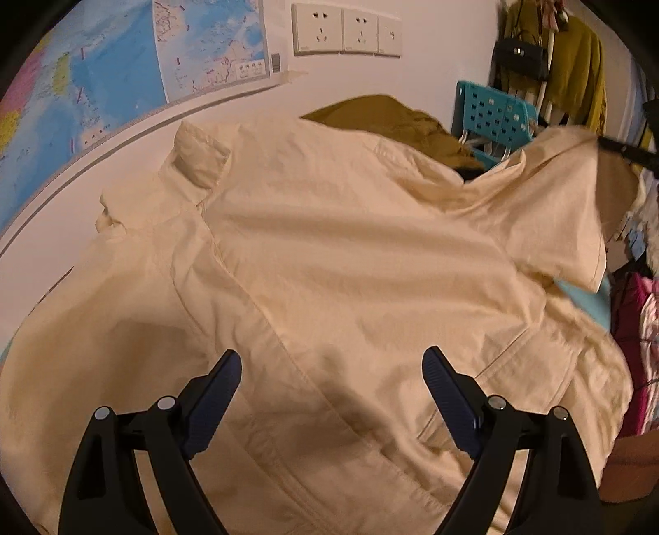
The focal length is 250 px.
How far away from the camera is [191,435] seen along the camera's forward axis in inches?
2.43

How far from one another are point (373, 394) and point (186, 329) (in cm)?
13.2

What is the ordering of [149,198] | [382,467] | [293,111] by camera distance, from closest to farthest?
[382,467], [149,198], [293,111]

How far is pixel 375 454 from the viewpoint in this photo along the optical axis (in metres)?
0.117

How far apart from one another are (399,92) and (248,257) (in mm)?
458

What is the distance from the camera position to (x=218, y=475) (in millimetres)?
108

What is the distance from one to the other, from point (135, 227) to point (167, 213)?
3.2 centimetres

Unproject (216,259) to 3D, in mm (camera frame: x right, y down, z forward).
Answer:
(-86, -17, 174)

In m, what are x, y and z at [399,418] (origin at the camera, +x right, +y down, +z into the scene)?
(0.040, 0.079, 0.127)

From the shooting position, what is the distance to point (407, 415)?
128 mm

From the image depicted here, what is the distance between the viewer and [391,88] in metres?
0.367

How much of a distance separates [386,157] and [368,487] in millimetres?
266

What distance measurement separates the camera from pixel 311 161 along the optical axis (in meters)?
0.197

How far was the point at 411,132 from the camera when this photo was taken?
0.921 ft

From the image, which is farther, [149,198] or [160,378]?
[149,198]

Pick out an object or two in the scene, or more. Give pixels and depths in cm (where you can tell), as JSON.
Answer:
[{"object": "map", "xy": [103, 69]}, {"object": "large cream shirt", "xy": [338, 263], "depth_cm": 17.8}, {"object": "teal perforated rack", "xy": [494, 115], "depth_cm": 49.0}, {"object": "olive garment", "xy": [390, 118], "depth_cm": 30.2}]

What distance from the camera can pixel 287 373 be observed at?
14.5 cm

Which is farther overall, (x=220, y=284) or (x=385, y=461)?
(x=220, y=284)
